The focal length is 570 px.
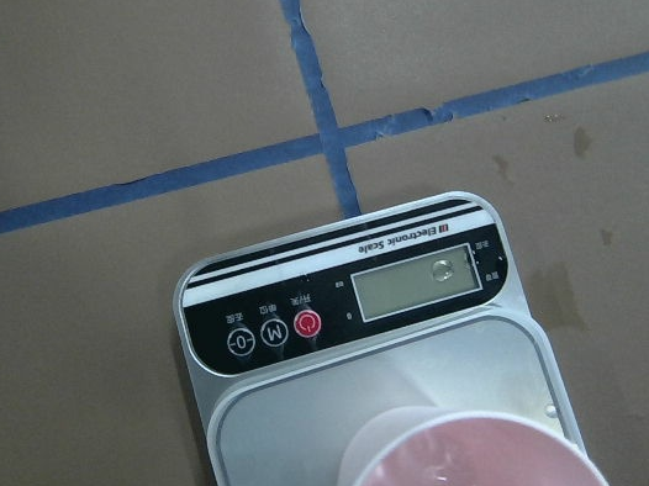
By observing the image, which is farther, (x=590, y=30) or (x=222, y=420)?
(x=590, y=30)

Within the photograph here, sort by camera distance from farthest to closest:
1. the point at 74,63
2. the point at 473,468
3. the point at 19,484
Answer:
the point at 74,63
the point at 19,484
the point at 473,468

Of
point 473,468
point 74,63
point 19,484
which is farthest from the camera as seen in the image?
point 74,63

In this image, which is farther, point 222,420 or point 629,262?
point 629,262

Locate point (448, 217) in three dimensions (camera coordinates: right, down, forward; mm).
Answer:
(55, -11, 256)

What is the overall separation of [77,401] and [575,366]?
0.230 metres

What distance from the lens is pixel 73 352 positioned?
257 mm

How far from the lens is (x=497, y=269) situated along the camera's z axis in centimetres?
25.3

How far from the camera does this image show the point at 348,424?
9.29 inches

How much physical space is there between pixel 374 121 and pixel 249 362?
12.8 centimetres

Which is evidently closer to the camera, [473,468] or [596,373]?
[473,468]

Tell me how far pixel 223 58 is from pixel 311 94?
0.045m

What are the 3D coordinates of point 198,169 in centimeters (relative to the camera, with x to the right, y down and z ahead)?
(-5.9, -3.4, 26.9)

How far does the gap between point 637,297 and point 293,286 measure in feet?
0.548

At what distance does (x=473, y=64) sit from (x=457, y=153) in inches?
1.80

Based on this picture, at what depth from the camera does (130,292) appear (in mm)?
261

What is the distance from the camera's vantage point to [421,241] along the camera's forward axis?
0.831ft

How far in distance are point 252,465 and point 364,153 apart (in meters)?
0.149

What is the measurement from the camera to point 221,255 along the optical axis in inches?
9.77

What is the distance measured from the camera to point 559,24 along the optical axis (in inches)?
11.44

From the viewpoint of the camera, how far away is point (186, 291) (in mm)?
243

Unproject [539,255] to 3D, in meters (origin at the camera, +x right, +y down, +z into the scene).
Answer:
(0.103, 0.006, 0.276)

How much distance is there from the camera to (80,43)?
0.273 m
